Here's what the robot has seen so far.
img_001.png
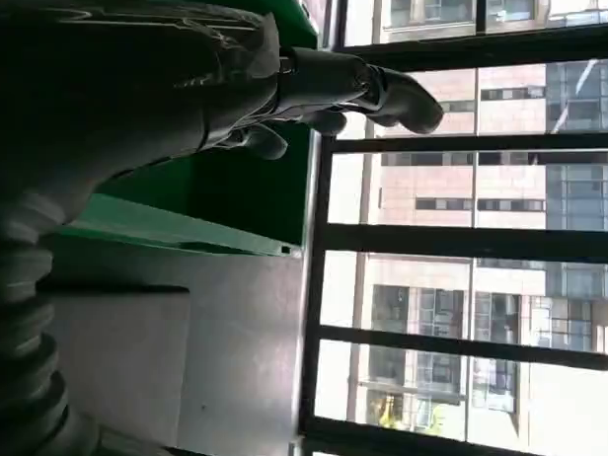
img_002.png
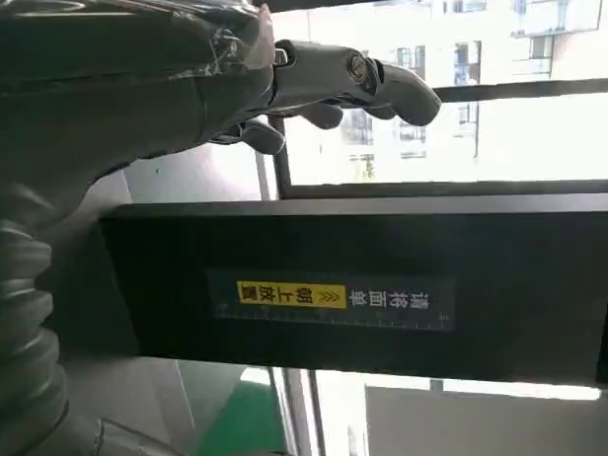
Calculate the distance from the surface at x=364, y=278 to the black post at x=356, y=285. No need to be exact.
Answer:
Estimated: 8 mm.
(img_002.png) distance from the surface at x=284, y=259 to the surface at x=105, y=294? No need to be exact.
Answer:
Estimated: 157 mm.
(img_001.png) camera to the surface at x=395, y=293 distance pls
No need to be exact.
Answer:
2160 mm.
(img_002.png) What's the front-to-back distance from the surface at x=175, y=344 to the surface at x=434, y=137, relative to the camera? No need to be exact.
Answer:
It's 1625 mm deeper.
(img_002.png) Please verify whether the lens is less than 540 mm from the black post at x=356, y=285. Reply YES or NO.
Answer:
YES.
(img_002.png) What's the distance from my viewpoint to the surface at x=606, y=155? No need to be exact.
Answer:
Around 1782 mm.
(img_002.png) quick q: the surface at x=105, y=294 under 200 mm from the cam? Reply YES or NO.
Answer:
NO.
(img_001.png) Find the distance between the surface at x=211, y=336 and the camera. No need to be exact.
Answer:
Roughly 486 mm.
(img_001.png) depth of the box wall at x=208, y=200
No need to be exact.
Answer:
It's about 463 mm away.
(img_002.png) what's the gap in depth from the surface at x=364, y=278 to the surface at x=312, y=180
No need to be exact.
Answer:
It's 1982 mm deeper.
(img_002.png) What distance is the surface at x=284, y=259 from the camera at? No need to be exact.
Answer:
Maybe 316 mm.
